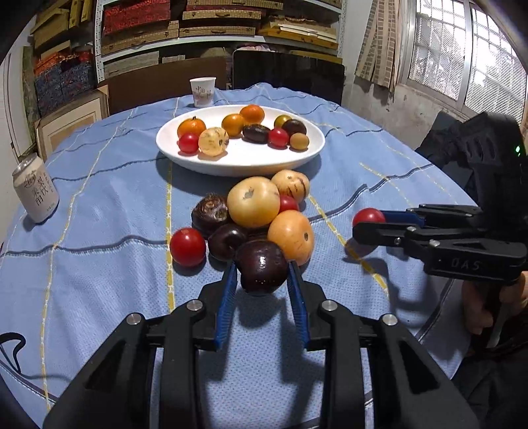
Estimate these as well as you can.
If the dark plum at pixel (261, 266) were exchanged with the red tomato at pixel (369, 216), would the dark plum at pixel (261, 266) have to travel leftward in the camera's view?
no

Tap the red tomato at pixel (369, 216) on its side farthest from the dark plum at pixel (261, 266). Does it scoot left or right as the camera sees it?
left

